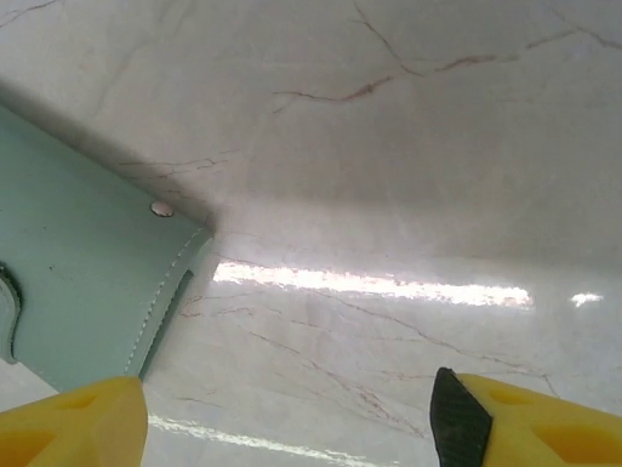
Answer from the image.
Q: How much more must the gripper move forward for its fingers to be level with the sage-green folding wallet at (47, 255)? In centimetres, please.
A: 4.9 centimetres
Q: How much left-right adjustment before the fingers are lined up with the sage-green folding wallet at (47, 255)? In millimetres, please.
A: left: 69 millimetres
